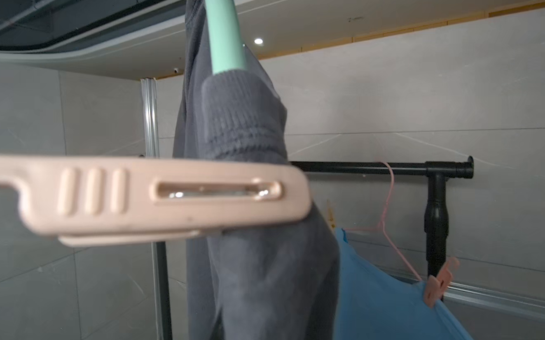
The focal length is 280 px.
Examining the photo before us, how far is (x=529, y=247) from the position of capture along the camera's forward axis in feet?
1.803

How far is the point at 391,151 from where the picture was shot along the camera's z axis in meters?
0.622

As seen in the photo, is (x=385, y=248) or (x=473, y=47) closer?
(x=473, y=47)

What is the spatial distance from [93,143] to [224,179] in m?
0.944

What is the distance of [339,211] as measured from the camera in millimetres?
715

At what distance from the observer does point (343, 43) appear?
630 mm

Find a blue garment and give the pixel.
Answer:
[395, 327]

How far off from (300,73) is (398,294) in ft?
1.596

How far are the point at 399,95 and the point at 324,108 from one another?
167 mm

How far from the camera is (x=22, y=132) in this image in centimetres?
67.1

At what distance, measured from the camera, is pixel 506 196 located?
1.798 feet

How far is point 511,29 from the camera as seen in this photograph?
494mm

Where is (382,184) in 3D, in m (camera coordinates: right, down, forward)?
(0.253, 0.028, 0.655)

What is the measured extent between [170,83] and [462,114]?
83.6 centimetres

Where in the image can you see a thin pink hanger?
(384,220)

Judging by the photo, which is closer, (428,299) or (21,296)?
(428,299)

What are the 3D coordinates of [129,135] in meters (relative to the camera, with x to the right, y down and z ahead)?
(-0.498, -0.116, 0.938)

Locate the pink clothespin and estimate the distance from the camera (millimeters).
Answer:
(139, 198), 57 millimeters

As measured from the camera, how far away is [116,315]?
3.080 ft

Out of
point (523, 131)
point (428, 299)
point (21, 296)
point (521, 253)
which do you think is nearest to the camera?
point (428, 299)
